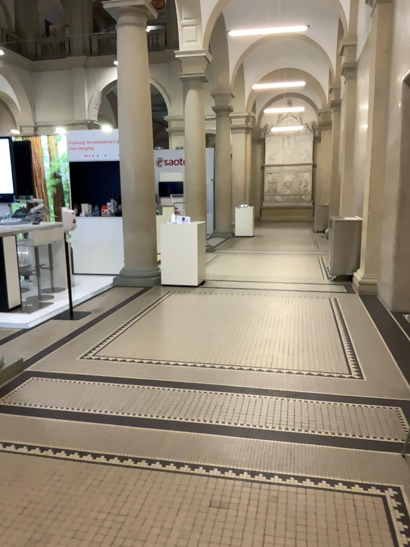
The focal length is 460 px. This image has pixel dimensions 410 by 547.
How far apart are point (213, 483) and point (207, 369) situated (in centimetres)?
151

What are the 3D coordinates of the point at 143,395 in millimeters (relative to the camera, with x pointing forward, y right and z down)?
(3266, -437, 914)

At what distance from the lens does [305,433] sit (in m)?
2.73

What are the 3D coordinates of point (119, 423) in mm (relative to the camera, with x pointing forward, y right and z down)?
(2875, -532, 980)

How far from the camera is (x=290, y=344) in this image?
170 inches

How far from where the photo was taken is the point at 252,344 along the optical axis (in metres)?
4.36

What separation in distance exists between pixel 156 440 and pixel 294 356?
173cm

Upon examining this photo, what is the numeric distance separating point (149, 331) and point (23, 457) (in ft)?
7.65

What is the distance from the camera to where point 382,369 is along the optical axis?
368cm

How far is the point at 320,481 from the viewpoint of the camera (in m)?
2.28

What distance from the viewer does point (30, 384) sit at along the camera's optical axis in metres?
3.44

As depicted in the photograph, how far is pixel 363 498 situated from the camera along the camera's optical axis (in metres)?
2.12

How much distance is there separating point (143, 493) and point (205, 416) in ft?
2.68

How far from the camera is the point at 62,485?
2.27 m

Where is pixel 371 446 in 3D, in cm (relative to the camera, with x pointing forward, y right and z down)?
(258, 95, 101)

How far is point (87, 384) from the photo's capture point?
11.3ft
